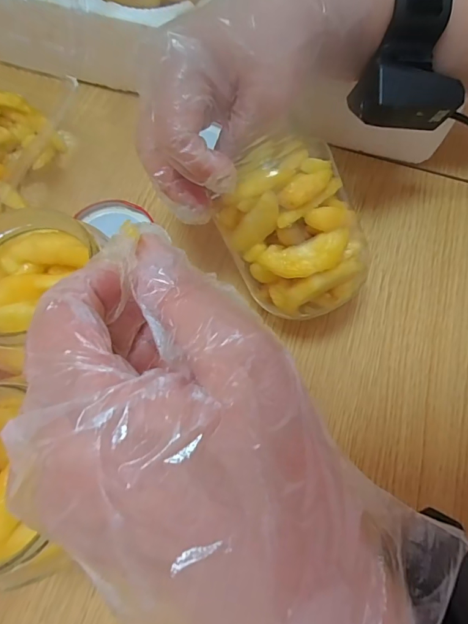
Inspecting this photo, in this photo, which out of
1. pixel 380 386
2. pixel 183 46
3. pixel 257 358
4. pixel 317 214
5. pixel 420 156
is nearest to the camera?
pixel 257 358

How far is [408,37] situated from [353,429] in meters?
0.250

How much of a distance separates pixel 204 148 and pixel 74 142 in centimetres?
20.9

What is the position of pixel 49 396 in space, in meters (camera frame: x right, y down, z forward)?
(-0.045, 0.020, 0.104)

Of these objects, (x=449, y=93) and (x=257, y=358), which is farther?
(x=449, y=93)

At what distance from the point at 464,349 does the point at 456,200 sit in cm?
13.3

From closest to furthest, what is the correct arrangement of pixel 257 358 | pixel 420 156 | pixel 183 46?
pixel 257 358, pixel 183 46, pixel 420 156

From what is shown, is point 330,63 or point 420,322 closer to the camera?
point 330,63

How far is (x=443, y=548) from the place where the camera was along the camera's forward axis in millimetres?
120

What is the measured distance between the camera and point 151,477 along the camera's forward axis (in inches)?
3.87

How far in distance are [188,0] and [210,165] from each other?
21.1 centimetres

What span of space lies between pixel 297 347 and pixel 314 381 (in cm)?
2.7

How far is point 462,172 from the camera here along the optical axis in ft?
1.130

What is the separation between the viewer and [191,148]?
0.198 meters

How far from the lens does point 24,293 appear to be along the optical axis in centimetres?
19.8

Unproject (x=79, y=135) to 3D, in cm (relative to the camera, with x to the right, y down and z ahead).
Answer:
(-13.6, -15.7, 35.7)

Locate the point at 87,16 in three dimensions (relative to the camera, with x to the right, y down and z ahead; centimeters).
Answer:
(-11.4, -23.0, 30.6)

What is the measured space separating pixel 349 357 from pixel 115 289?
0.644 ft

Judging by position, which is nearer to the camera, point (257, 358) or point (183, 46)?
point (257, 358)

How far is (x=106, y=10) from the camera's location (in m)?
0.305

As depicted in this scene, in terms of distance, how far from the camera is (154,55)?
1.026ft

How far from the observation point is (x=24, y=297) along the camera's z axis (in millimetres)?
198

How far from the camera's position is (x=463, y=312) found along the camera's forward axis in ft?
0.996
